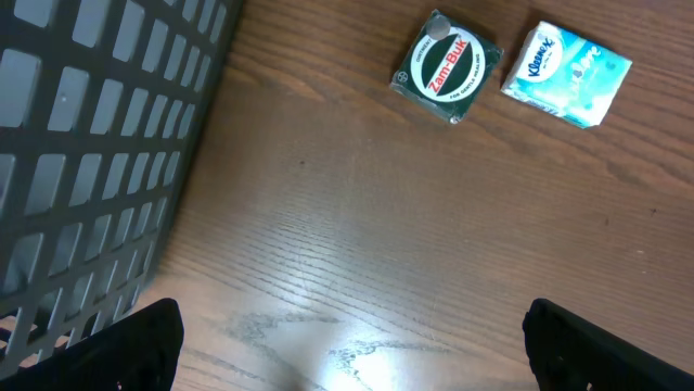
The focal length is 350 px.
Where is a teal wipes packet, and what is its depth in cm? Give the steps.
Pixel: (567, 75)
Edges: (521, 54), (612, 99)
Size in the image = √((612 − 521)² + (99 − 54)²) = 102 px
Physical size ≈ 7.5 cm
Depth = focal length × physical size ÷ size in the image = 350 × 7.5 ÷ 102 = 25.7 cm
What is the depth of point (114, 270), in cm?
22.3
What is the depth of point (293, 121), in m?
0.300
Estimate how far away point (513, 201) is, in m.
0.296
